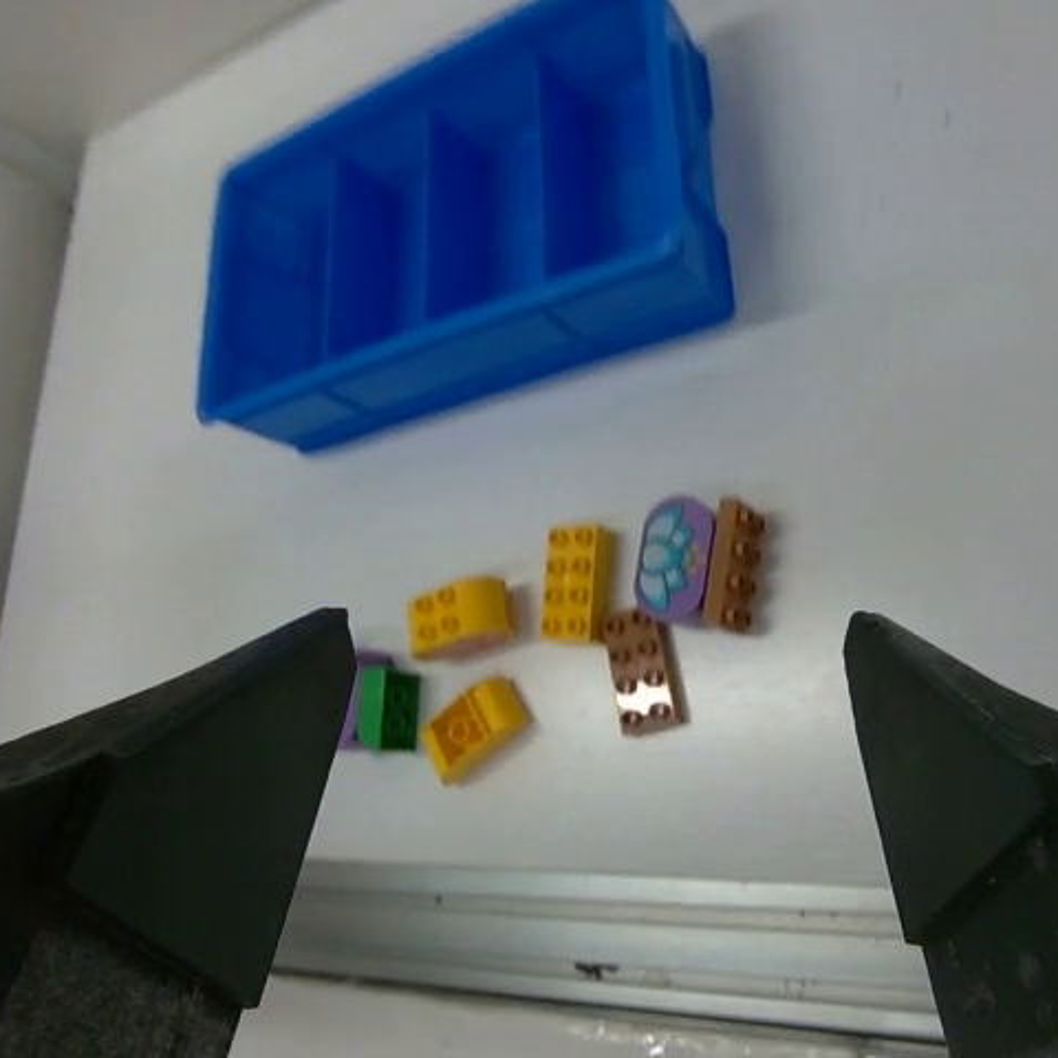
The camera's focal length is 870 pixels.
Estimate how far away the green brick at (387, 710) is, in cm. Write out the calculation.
Real size ≈ 4.5 cm
Edge pixels: (386, 750), (390, 671)
Size in the image = √((390 - 386)² + (750 - 671)²) = 79 px
Distance = focal length · real size / size in the image = 870 · 4.5 / 79 = 49.6 cm
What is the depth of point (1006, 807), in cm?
8.7
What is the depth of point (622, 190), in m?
0.53
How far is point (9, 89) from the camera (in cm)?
85.7
